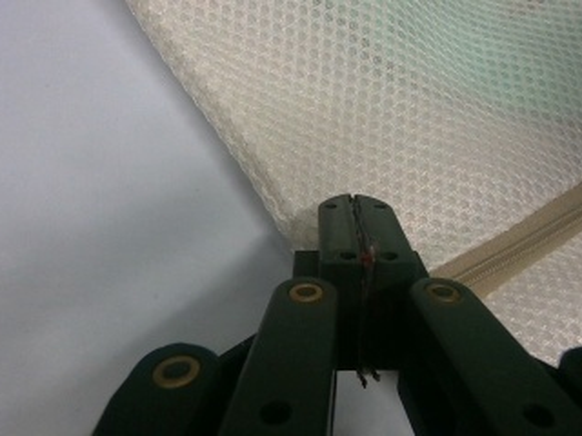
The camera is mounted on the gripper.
Operator: If I'm looking through this camera, how far away is pixel column 191, row 49? Measure in mm. Return JSON.
Robot: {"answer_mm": 127}
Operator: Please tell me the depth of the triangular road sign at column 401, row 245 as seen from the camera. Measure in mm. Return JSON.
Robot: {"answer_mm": null}
Operator: How far away from the viewer does pixel column 75, row 382 sit? Measure in mm. Return JSON.
Robot: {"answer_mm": 96}
